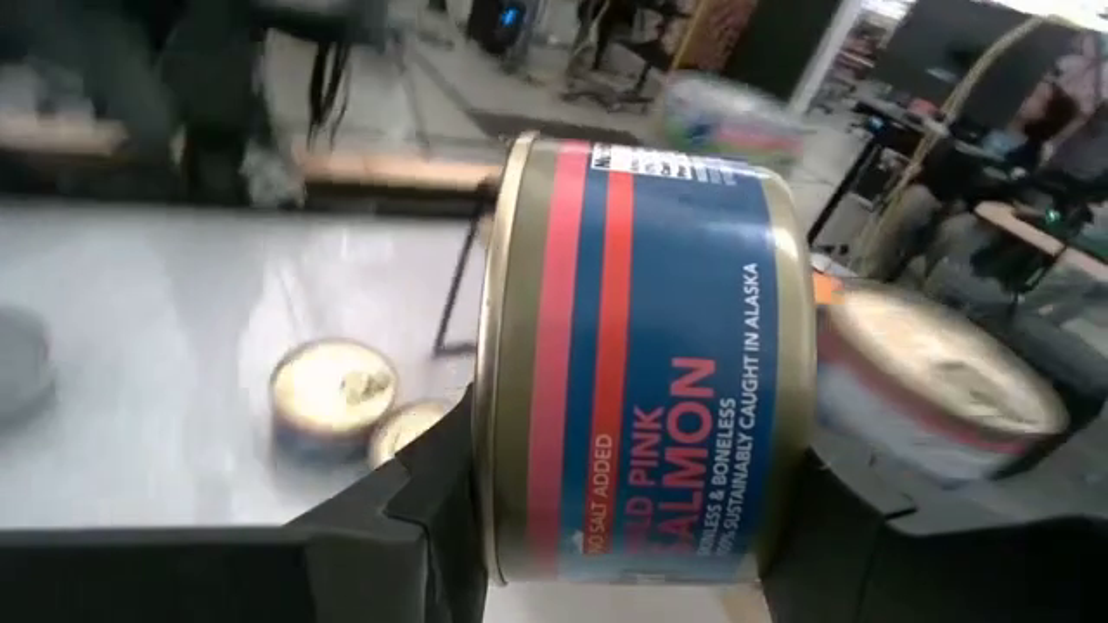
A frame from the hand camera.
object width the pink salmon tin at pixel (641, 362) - 5 centimetres
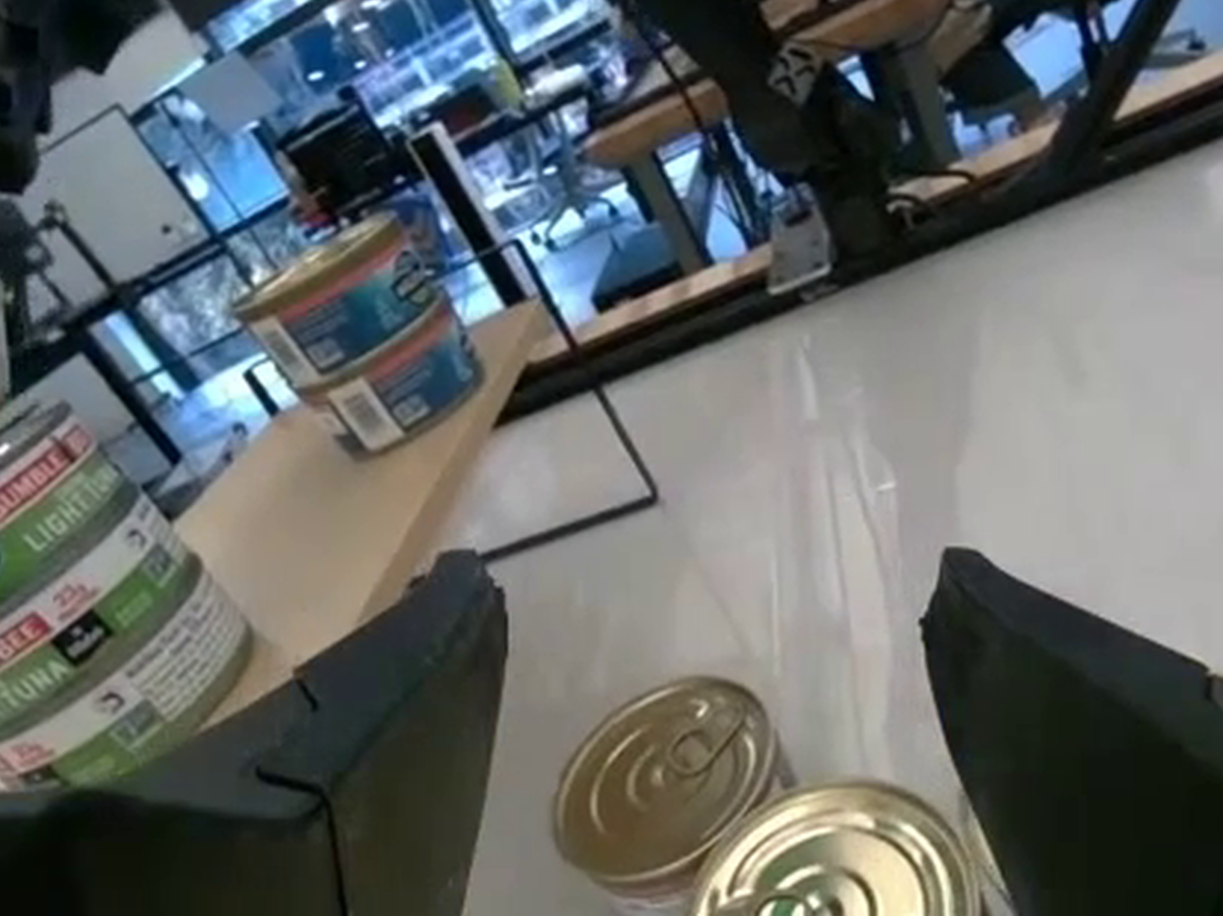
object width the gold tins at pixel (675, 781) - 8 centimetres
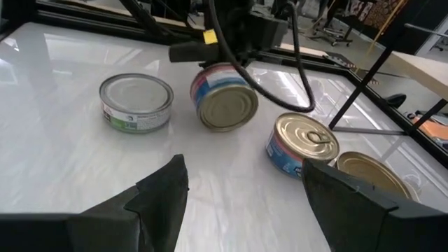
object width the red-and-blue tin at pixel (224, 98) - 7 centimetres
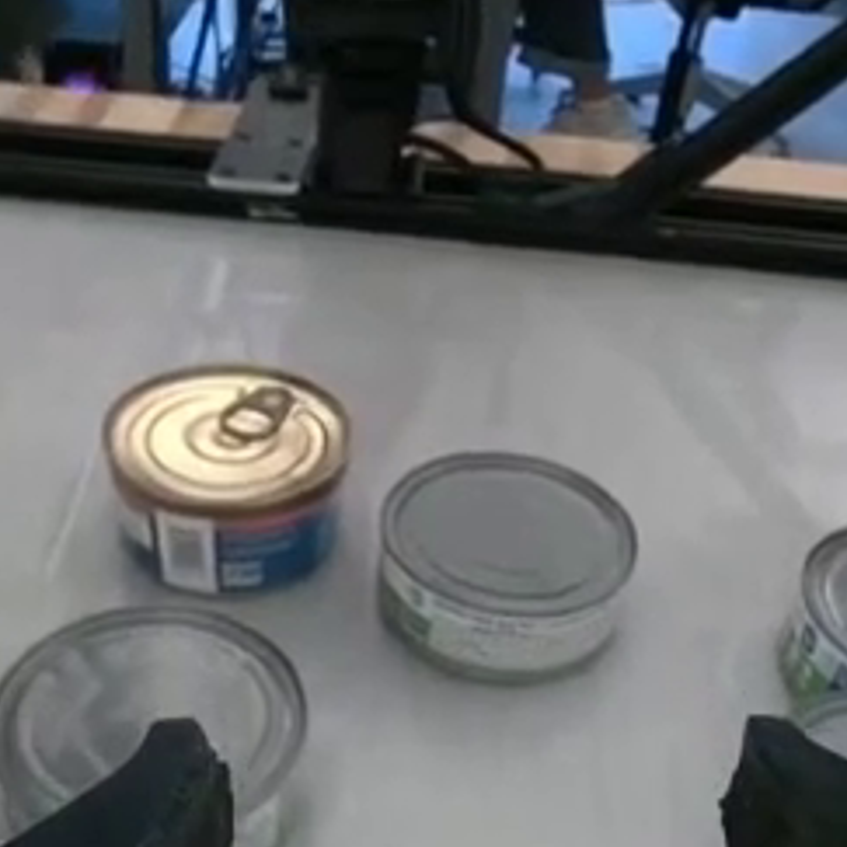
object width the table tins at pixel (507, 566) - 8 centimetres
